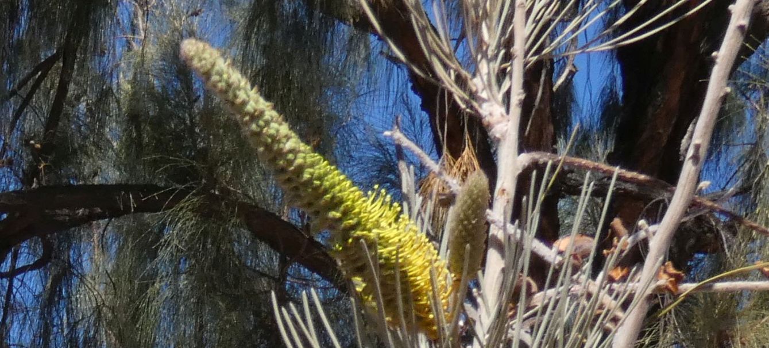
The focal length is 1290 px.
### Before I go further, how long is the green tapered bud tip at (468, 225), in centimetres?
roughly 4.6 centimetres

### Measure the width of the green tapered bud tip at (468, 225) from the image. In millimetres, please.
roughly 15 millimetres

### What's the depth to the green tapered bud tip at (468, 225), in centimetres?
roughly 53.5 centimetres

